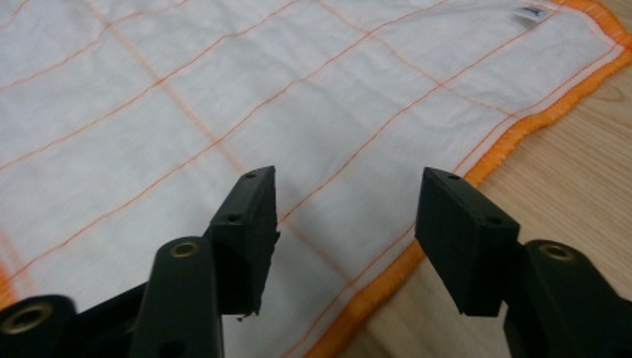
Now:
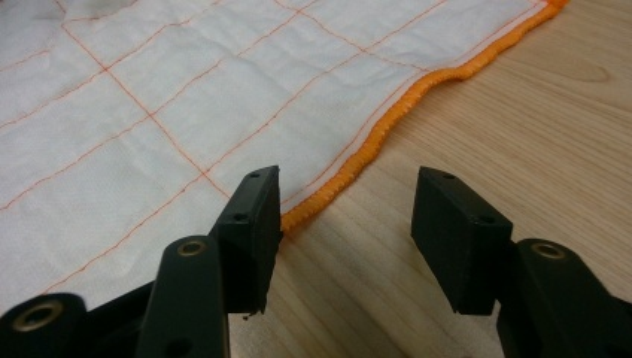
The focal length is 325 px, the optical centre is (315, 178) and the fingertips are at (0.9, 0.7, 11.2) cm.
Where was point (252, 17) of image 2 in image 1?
[317, 34]
